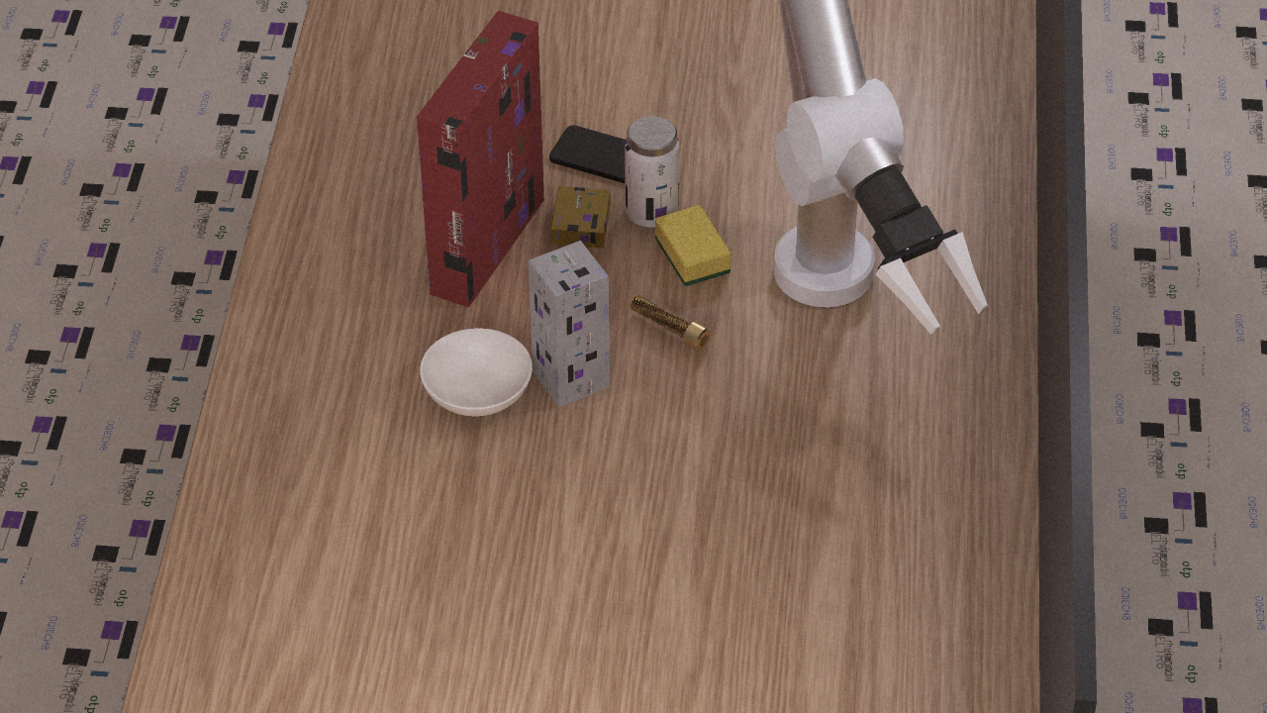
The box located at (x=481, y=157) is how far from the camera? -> Close to 3.40 meters.
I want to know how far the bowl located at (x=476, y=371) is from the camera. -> It's about 3.44 meters away.
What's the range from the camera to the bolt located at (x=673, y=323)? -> 3.47 meters, roughly.
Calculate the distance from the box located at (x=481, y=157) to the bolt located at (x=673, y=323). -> It comes to 0.30 meters.
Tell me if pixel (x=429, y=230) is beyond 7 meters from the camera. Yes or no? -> No
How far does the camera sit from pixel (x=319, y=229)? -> Somewhere near 3.61 meters.
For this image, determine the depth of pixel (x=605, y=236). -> Close to 3.60 meters.
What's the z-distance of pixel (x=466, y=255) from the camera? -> About 3.46 meters.
